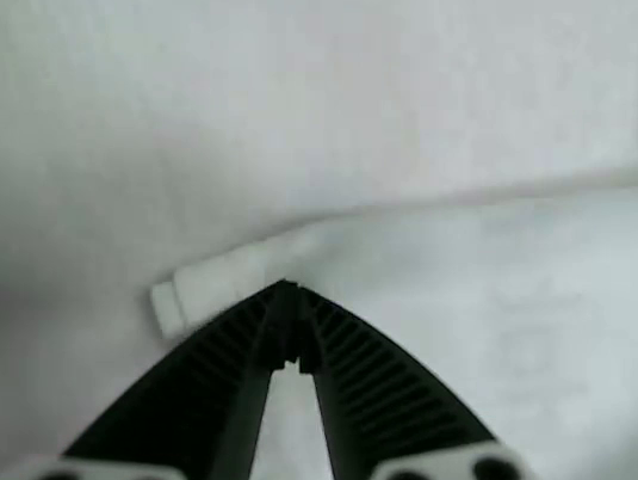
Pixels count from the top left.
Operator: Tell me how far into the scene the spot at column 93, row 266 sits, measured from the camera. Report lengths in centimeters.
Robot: It's roughly 13.1 centimeters from the lens.
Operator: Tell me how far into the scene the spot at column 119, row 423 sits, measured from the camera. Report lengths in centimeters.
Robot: It's roughly 9.0 centimeters from the lens.
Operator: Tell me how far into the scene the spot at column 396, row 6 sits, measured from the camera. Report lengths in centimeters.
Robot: It's roughly 10.5 centimeters from the lens.
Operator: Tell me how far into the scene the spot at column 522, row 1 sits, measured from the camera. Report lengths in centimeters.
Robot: It's roughly 10.4 centimeters from the lens.
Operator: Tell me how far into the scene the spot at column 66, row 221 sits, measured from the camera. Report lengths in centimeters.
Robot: It's roughly 12.6 centimeters from the lens.
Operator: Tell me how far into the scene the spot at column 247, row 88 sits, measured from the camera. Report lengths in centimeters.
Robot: It's roughly 11.4 centimeters from the lens.
